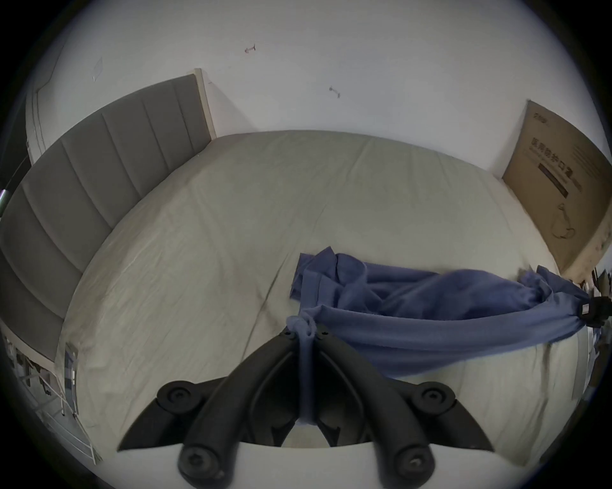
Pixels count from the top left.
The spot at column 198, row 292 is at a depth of 22.0 centimetres.
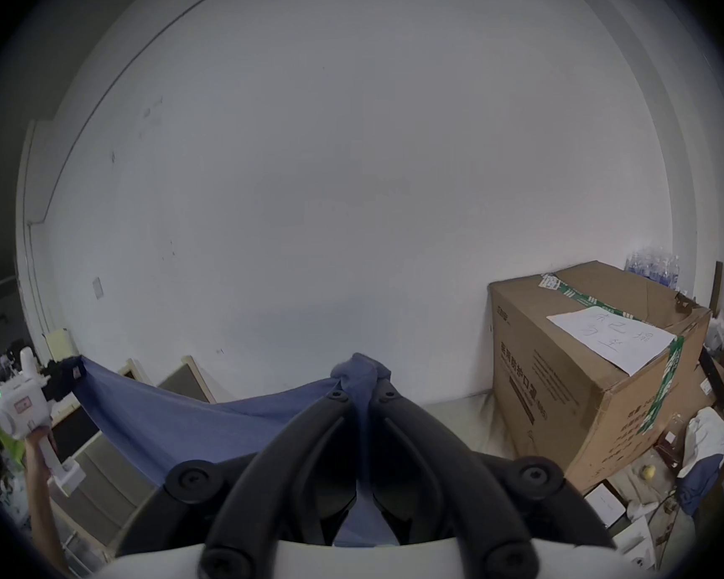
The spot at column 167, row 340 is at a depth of 112.2 centimetres.
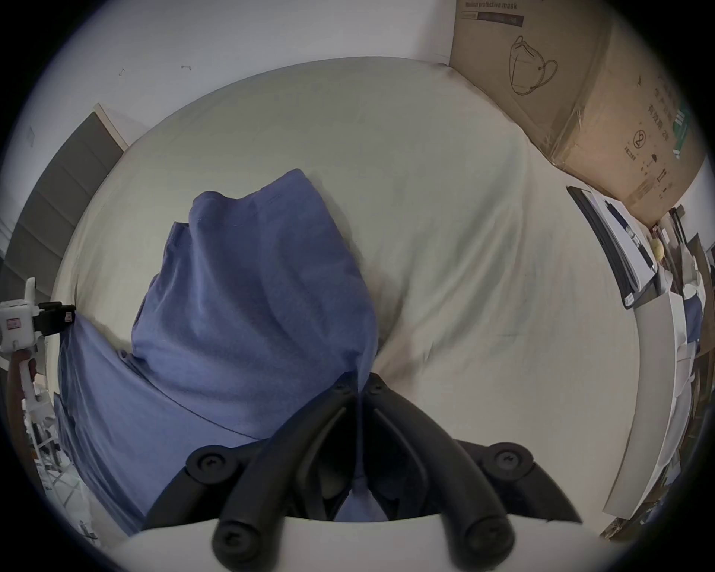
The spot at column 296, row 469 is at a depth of 4.2 centimetres.
